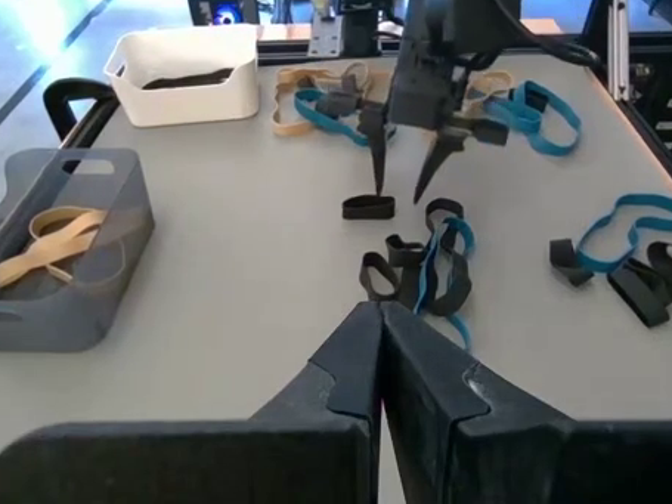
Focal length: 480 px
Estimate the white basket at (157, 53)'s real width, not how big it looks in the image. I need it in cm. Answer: roughly 18.5 cm
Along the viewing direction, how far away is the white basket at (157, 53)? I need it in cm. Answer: roughly 71.9 cm
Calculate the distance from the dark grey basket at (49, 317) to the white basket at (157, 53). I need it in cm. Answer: roughly 49.4 cm
